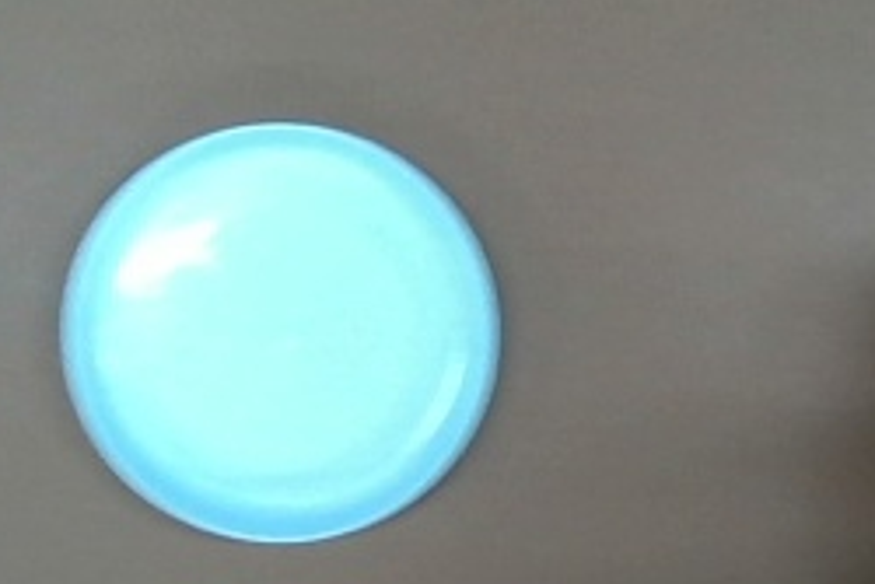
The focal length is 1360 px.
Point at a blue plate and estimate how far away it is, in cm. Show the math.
Location: (281, 295)
Opposite edges: (64, 332), (498, 332)
Apparent span = 498 - 64 = 434 px
Physical span ≈ 19.2 cm
Depth = focal length * physical span / apparent span = 1360 * 19.2 / 434 = 60.2 cm
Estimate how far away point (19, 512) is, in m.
0.604
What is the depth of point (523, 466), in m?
0.640
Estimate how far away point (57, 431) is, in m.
0.605
